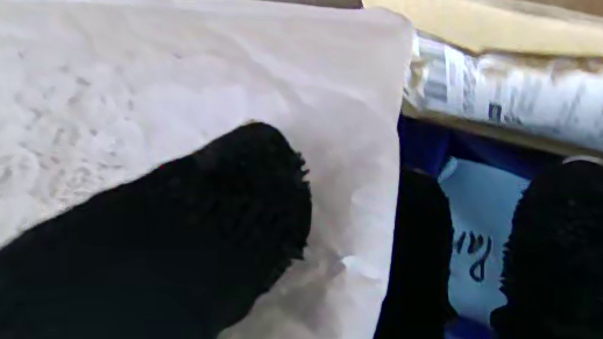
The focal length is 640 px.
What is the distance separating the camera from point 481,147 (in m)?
0.335

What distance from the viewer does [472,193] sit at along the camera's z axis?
0.341 m

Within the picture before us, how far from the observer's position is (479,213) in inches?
13.46

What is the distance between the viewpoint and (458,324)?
326mm

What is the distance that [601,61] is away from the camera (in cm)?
18.7

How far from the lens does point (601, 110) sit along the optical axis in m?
0.214

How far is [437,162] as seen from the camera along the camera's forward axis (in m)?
0.321

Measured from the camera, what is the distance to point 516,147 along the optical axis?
339 mm

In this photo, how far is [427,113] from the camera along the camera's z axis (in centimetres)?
27.9
